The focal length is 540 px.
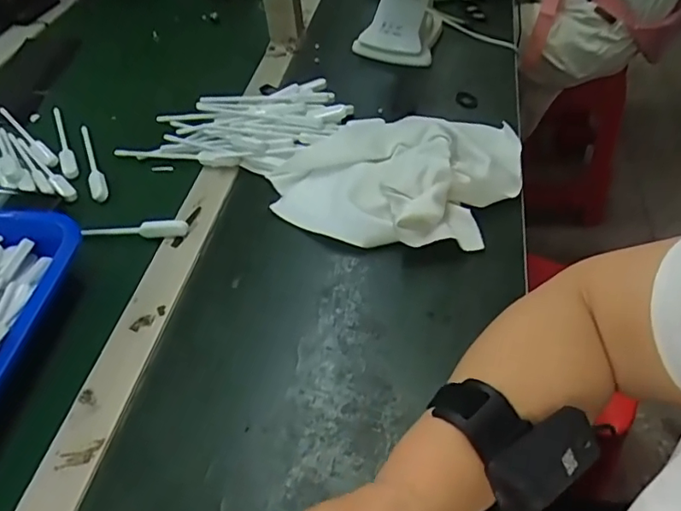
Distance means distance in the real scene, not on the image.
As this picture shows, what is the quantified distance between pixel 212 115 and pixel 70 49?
0.355 metres

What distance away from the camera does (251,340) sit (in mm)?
444

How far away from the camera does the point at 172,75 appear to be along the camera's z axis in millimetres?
746

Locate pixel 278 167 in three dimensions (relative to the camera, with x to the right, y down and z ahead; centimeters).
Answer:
(-6.5, -9.2, 58.1)

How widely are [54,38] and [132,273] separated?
1.743ft

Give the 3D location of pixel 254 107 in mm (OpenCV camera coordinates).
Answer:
(-97, -169, 628)

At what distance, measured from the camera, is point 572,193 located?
1.531 meters

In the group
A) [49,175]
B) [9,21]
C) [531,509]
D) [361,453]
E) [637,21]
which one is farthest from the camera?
[637,21]

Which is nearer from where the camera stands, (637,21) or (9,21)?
(9,21)

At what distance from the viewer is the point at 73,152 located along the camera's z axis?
0.640 metres

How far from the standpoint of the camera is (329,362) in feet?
1.402

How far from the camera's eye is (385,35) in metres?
0.719

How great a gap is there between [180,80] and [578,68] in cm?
78.6

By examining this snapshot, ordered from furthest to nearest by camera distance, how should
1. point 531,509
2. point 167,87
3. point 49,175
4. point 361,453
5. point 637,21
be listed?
point 637,21 > point 167,87 > point 49,175 > point 361,453 > point 531,509

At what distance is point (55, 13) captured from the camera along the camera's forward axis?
918mm

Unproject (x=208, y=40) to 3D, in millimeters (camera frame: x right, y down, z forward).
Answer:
(-195, -318, 824)

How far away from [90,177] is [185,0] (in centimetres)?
45.1

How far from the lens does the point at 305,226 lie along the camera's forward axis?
523 mm

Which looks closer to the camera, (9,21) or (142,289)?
(142,289)

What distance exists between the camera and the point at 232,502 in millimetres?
370

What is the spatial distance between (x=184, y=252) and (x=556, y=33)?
855 mm

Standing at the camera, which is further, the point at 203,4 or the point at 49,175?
the point at 203,4

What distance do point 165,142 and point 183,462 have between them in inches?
14.09
